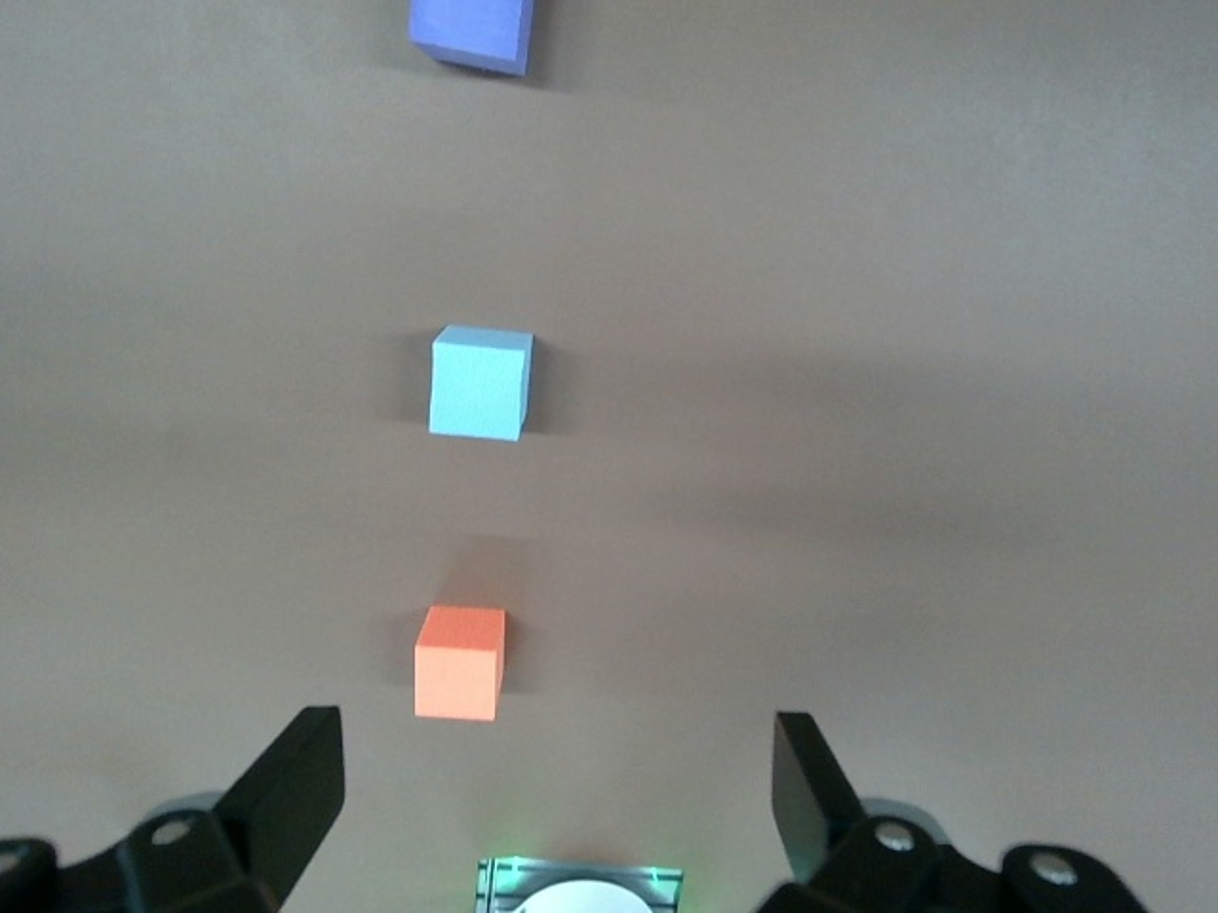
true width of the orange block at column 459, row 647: 6.6 cm
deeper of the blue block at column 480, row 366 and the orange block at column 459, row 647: the orange block
